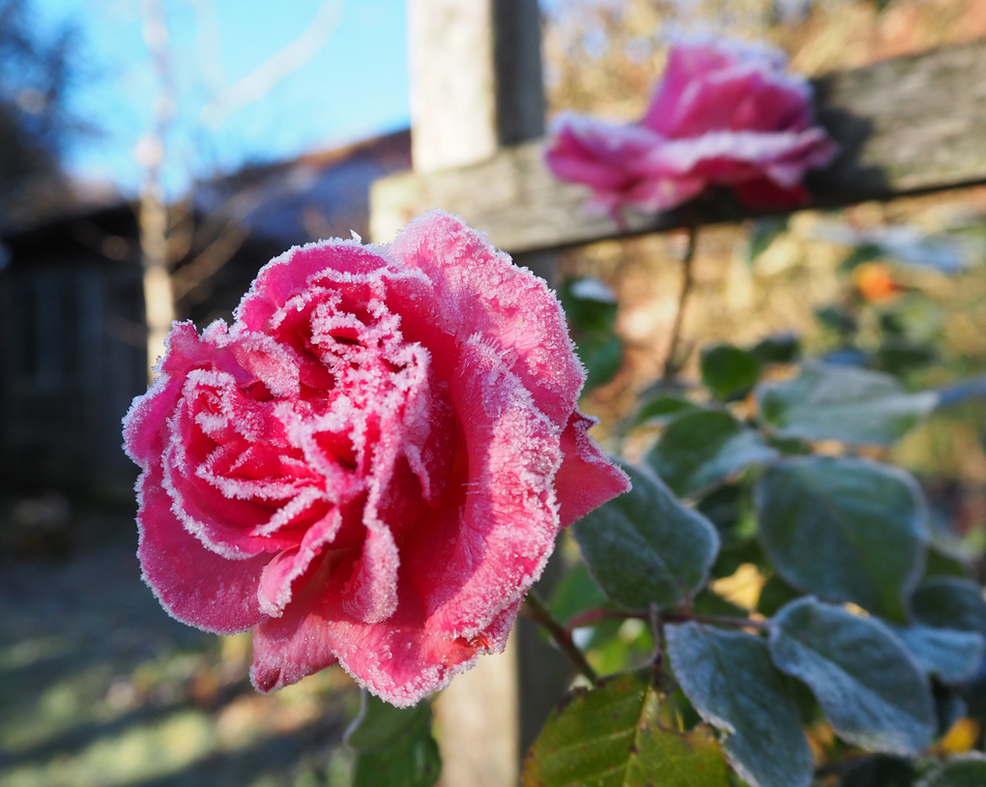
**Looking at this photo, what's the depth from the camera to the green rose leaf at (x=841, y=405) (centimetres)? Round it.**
24

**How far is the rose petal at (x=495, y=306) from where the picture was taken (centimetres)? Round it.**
11

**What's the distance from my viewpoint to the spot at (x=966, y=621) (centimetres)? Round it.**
21

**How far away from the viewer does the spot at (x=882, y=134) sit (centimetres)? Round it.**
23

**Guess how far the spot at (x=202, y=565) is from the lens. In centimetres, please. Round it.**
12

